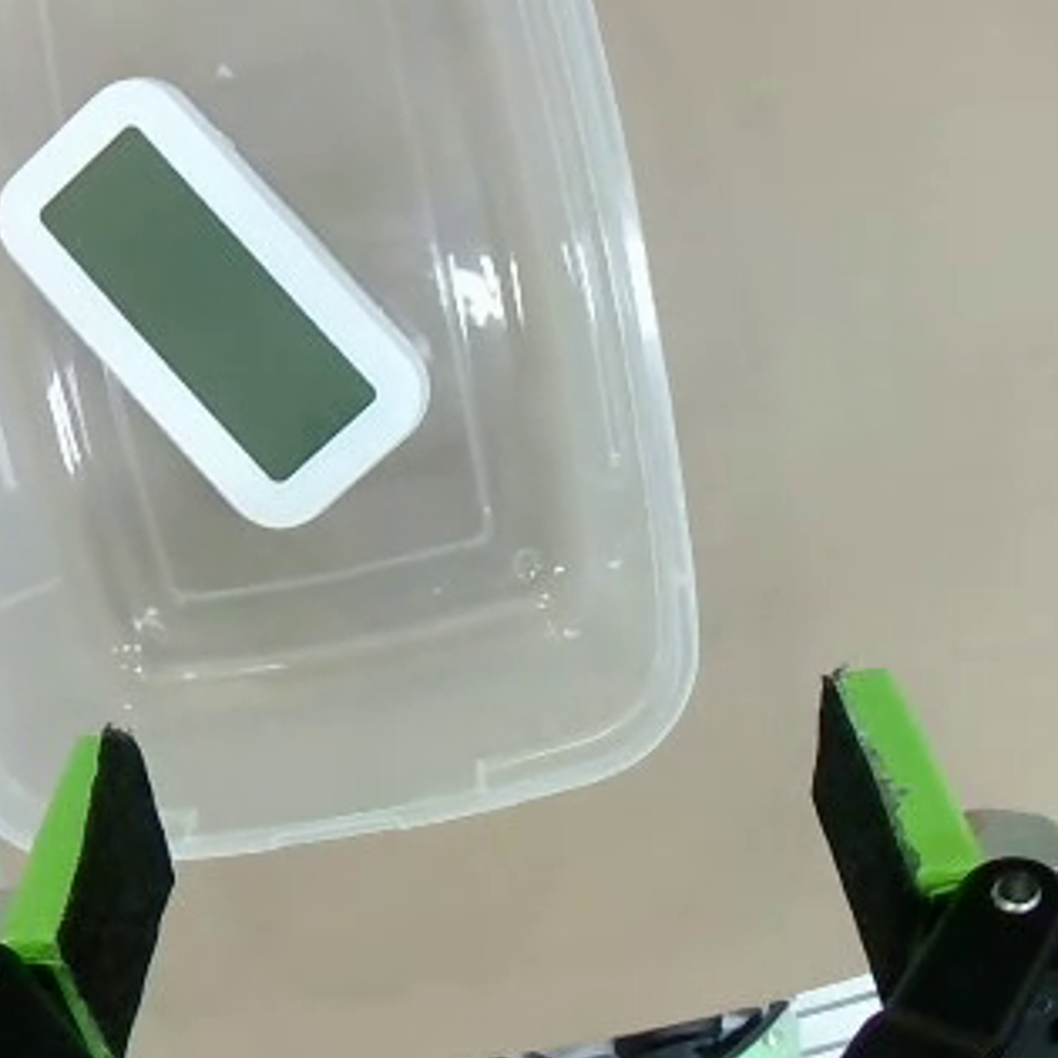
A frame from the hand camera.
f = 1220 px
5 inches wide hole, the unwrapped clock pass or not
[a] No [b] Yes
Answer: [b]
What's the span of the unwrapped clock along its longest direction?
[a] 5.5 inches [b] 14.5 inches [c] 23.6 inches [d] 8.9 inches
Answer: [a]
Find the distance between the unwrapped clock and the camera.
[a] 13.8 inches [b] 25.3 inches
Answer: [a]
